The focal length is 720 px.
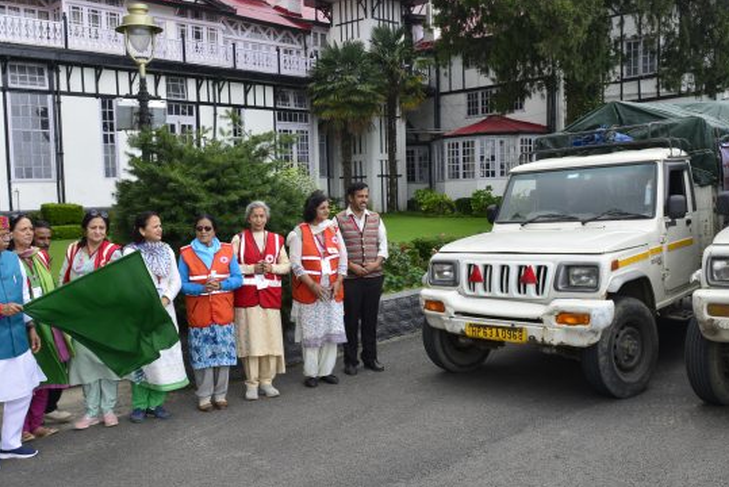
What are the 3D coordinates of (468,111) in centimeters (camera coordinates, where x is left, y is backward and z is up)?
(-490, -3421, 623)

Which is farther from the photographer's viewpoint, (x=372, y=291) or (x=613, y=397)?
(x=372, y=291)

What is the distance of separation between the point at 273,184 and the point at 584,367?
3928 millimetres

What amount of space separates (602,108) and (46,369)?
28.6 feet

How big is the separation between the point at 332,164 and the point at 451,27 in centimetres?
1125

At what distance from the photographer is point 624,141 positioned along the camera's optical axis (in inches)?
329

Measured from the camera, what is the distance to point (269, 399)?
22.6 ft

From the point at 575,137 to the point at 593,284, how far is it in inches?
146

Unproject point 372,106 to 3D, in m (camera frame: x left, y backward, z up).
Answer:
(-0.31, -28.52, 5.44)

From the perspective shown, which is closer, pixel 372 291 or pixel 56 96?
pixel 372 291

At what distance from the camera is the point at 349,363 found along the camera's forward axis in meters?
7.84

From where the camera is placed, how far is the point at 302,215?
8286mm

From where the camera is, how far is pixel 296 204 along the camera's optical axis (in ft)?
27.3

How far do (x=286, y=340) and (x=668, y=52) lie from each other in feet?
62.1

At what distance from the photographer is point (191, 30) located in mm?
27712

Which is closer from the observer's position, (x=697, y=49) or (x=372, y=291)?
(x=372, y=291)

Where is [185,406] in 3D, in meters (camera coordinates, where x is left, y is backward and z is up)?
(1.68, -6.72, -1.53)

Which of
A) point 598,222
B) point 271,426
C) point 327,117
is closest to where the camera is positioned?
point 271,426

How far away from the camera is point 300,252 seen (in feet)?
23.5

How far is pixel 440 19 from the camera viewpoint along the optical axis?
2275 cm

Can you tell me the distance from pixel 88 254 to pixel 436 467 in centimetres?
348

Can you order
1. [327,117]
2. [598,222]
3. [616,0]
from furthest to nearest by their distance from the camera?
[327,117] > [616,0] > [598,222]

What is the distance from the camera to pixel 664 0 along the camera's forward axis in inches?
805
